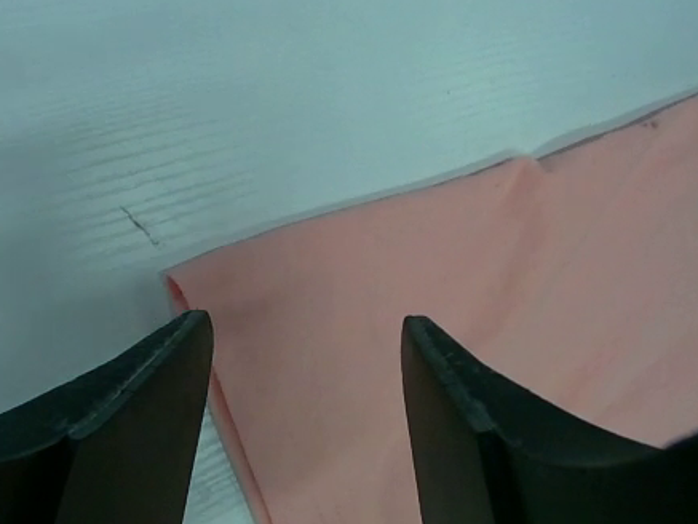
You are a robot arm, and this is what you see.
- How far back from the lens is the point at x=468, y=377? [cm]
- 10.1 cm
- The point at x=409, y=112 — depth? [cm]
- 23.6 cm
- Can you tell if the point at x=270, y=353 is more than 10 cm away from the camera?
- yes
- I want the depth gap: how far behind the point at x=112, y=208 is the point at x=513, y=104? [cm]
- 6.9 cm
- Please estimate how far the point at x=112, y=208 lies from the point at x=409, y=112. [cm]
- 11.4 cm
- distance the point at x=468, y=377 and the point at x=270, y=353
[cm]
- 12.5 cm
